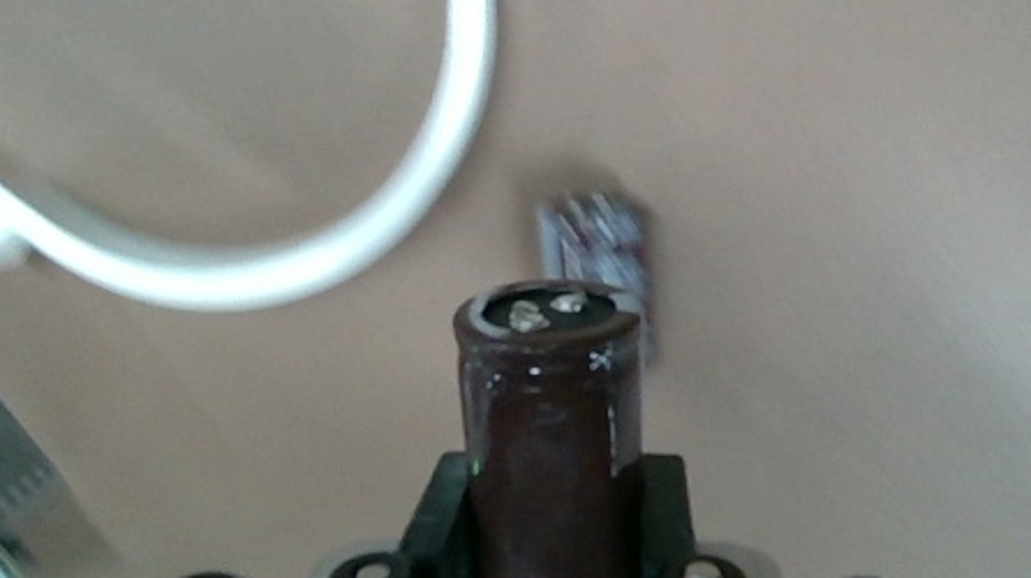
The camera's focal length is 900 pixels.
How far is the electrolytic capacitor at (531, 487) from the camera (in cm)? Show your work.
Real size ≈ 2.6 cm
Edges: (469, 492), (640, 481)
Size in the image = √((640 - 469)² + (492 - 481)²) = 171 px
Depth = focal length · real size / size in the image = 900 · 2.6 / 171 = 13.7 cm
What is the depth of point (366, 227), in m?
0.25
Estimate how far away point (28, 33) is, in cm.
26.0
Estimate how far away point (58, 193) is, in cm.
27.0
